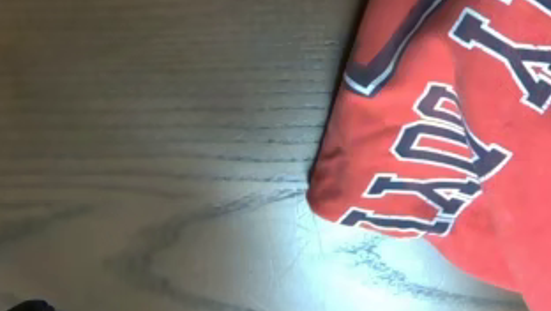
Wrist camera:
> How far is the surface at 511,37 to the surface at 198,13? Use inches.
About 5.1 inches
> How far from the camera would you say the surface at 511,37 is? Use inches.
About 7.4 inches
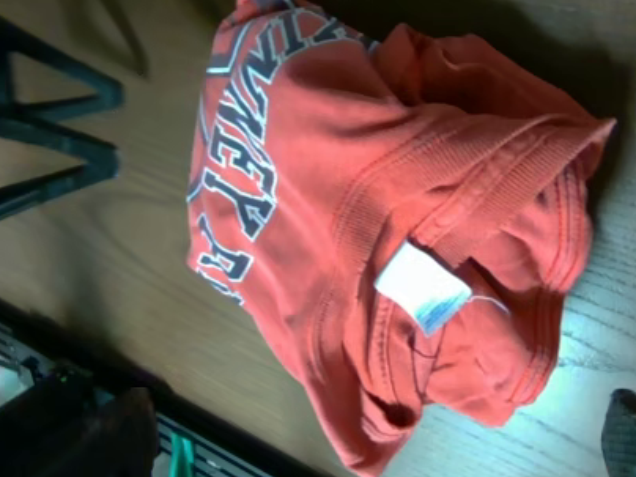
> How far is the surface at 336,29 to the surface at 24,0? Use inches.
About 10.8 inches
> How far from the camera would you say the surface at 222,443 is? Use inches.
About 17.5 inches
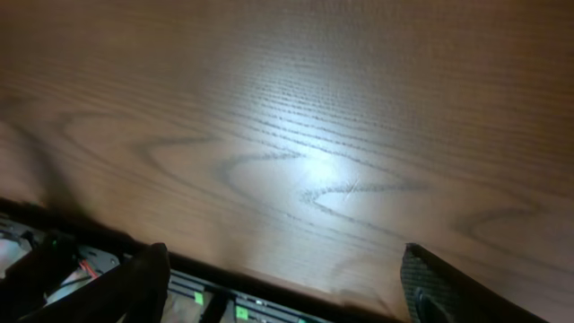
> How far is the surface at 335,82 to the surface at 88,187? Use inches.
About 13.8 inches
> How far from the camera would you say the surface at 283,302 is? Use inches.
About 14.5 inches
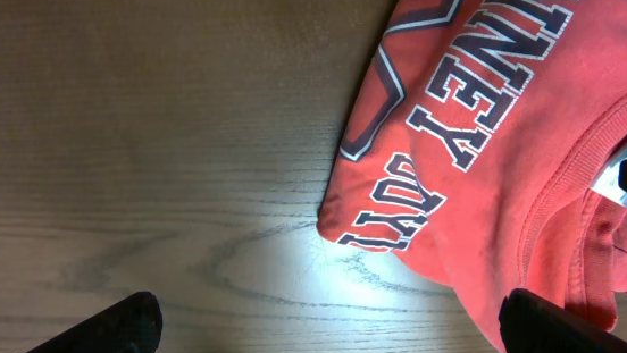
> How far is the surface at 253,124 to the surface at 52,34? Use inches.
About 5.4 inches
> How far from the camera would you say the surface at 332,58 is? Use inches.
About 9.3 inches
